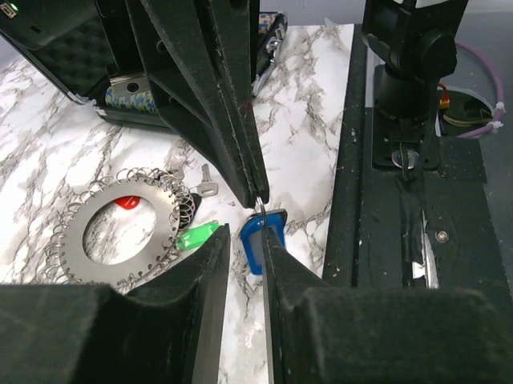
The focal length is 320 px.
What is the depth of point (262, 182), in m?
0.13
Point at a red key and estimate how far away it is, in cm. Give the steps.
Pixel: (127, 202)
Endpoints: (115, 203), (139, 203)
Apparent span = 139 - 115 = 24 px
Physical span ≈ 2.9 cm
Distance = focal length * physical span / apparent span = 320 * 2.9 / 24 = 38.7 cm
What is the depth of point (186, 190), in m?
0.37
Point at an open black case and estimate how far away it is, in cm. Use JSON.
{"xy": [56, 55], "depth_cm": 43.3}
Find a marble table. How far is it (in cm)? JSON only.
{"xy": [304, 120], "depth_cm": 42.1}
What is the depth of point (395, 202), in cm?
32.6
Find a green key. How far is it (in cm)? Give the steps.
Pixel: (197, 236)
Endpoints: (177, 246), (219, 225)
Apparent span = sqrt((219 - 177)^2 + (246 - 225)^2) = 47 px
Physical span ≈ 4.8 cm
Distance = focal length * physical span / apparent span = 320 * 4.8 / 47 = 32.7 cm
